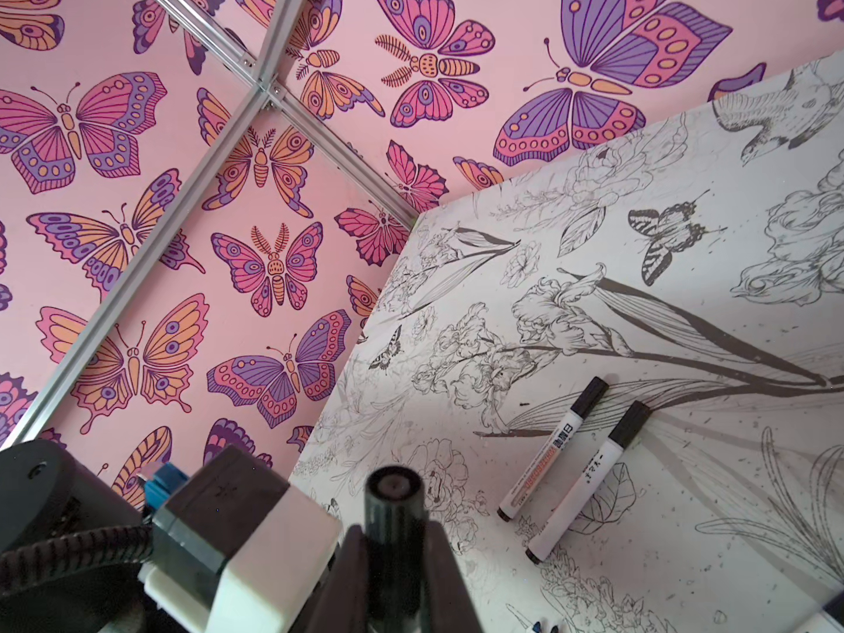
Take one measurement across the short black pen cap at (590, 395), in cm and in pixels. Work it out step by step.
Actual size ≈ 3.3 cm
Opposite edges: (577, 414), (602, 380)
Apparent size = sqrt((602 - 577)^2 + (414 - 380)^2) = 42 px
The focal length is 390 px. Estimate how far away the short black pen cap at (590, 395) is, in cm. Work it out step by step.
Depth = focal length * actual size / apparent size = 390 * 3.3 / 42 = 30.6 cm
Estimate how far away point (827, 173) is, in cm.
28.0
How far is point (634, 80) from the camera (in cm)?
42.6
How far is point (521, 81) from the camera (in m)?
0.495
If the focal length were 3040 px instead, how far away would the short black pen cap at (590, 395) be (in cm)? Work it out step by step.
Depth = focal length * actual size / apparent size = 3040 * 3.3 / 42 = 238.9 cm
